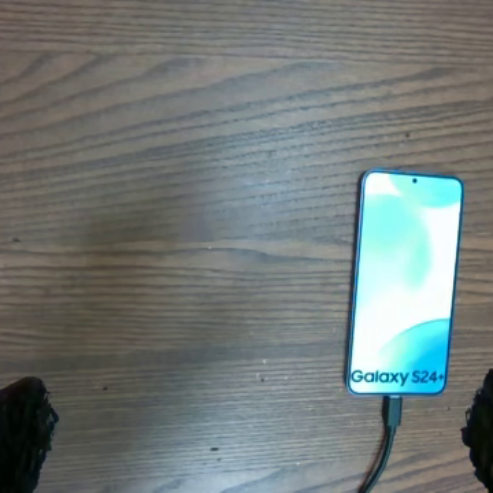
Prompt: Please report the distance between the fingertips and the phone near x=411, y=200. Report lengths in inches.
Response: The fingertips are 10 inches from the phone near x=411, y=200.

